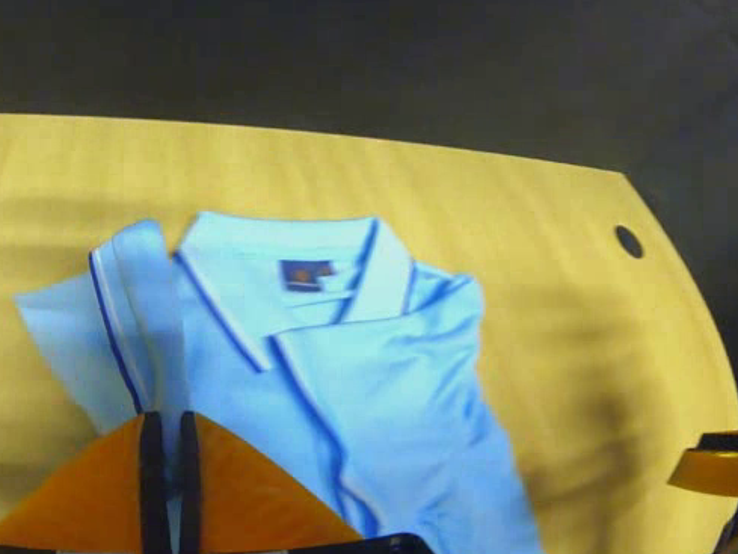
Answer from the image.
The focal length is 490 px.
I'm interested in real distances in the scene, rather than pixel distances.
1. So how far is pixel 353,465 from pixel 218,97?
Roughly 35.3 centimetres.
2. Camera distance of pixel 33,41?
Its depth is about 25.6 centimetres.
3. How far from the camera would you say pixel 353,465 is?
About 26.1 centimetres from the camera.
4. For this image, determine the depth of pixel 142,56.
The camera is 31.4 centimetres from pixel 142,56.
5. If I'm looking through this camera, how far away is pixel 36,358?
Its depth is about 23.1 centimetres.
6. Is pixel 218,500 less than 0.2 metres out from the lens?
yes
